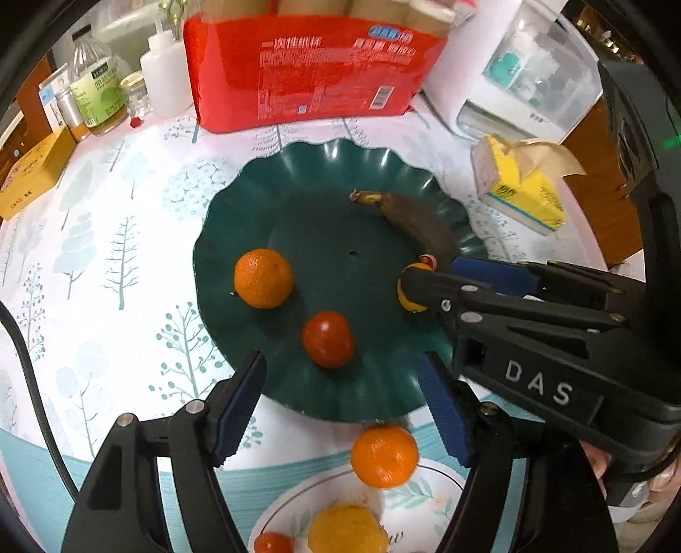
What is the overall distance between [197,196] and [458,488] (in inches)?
14.01

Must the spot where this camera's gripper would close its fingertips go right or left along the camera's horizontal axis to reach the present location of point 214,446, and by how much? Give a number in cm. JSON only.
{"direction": "left", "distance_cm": 3.8}

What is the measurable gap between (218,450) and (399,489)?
0.542ft

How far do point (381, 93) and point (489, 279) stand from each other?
264 millimetres

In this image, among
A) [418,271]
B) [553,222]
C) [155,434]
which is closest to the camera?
[155,434]

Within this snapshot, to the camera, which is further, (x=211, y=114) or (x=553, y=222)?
(x=553, y=222)

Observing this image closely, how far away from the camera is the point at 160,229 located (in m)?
0.19

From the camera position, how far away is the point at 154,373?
0.15 meters

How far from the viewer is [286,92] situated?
0.21m

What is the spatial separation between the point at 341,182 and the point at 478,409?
0.21m

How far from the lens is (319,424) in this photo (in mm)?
167

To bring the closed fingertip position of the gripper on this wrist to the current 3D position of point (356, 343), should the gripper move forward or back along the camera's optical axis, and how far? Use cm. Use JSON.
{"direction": "forward", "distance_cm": 5.6}

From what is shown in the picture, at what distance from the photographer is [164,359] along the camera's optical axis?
158 millimetres

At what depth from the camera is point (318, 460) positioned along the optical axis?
0.514 feet

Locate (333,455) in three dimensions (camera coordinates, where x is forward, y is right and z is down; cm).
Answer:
(16.0, -0.4, 12.0)

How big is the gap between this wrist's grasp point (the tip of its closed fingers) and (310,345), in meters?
0.04

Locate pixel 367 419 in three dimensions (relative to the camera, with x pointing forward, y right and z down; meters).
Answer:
(0.150, 0.018, 0.082)

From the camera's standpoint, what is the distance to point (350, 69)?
0.20 m

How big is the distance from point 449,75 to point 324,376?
1.345ft

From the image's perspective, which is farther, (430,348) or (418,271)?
(430,348)

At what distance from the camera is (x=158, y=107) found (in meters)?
0.22

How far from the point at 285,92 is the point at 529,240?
34.5 cm

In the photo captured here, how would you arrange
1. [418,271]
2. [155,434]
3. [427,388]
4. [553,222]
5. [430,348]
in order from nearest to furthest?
[155,434]
[427,388]
[418,271]
[430,348]
[553,222]

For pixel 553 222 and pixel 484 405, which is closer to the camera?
pixel 484 405

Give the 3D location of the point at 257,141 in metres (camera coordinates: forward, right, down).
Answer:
(0.246, -0.089, -0.162)

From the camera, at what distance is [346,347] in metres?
0.16

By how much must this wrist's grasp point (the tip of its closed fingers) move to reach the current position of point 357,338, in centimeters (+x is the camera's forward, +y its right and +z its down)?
(5.7, 1.4, 0.2)
